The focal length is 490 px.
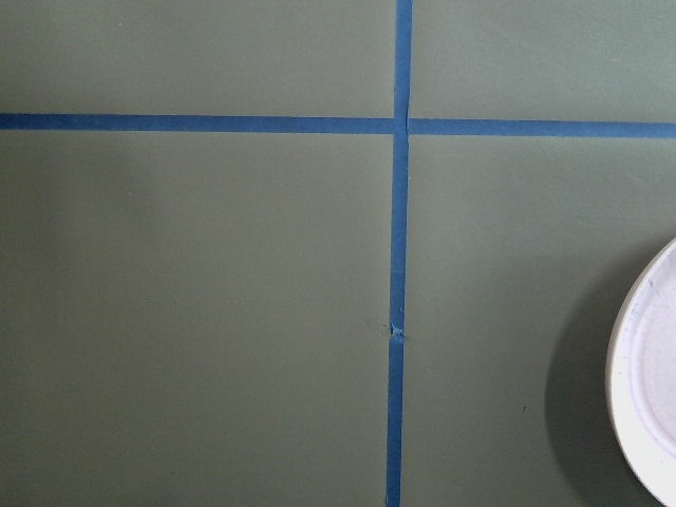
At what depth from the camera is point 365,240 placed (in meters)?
0.32

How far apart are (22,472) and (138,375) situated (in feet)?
0.35

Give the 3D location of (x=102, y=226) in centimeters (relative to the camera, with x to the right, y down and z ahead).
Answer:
(-15.1, -1.9, 31.5)

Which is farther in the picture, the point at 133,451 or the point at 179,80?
the point at 133,451

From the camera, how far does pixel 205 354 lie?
325 mm

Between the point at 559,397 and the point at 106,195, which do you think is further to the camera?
the point at 559,397

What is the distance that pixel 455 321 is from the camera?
327 millimetres

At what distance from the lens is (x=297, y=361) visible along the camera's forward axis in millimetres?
327

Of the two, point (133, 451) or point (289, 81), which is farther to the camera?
point (133, 451)

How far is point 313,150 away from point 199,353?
0.15 metres

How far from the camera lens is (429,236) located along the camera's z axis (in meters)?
0.32

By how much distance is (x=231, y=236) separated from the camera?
0.32 m

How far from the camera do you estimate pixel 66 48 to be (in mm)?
303

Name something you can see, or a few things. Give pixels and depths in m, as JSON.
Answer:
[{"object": "pink plate", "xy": [649, 392], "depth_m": 0.327}]

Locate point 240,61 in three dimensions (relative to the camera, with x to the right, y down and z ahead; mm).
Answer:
(-61, -121, 306)

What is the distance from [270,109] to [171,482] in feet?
0.84

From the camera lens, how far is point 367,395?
0.33 metres
